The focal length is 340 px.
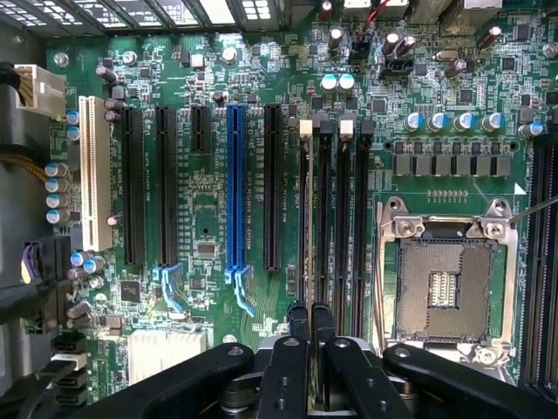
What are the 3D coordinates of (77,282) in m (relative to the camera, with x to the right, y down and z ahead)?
(-0.124, 0.042, 0.209)

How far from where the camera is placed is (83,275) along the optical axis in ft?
0.662

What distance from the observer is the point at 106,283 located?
0.685ft

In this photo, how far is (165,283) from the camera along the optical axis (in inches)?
7.52

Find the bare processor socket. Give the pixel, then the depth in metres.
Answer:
(443,284), 0.190 metres

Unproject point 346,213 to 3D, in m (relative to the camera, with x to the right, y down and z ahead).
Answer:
(0.038, 0.000, 0.190)

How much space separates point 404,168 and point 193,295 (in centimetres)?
14.1

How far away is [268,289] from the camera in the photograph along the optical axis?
200 mm

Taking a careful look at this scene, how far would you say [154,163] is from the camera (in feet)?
0.656

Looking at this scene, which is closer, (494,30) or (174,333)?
(494,30)

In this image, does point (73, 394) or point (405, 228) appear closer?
point (405, 228)

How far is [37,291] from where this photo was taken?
0.505 ft

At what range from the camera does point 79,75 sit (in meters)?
0.200

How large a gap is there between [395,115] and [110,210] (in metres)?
0.171

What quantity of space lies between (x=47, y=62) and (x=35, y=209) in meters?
0.087

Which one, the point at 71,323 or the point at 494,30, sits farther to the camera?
the point at 71,323

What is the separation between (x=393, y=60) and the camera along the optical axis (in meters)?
0.177

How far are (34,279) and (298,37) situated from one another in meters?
0.184
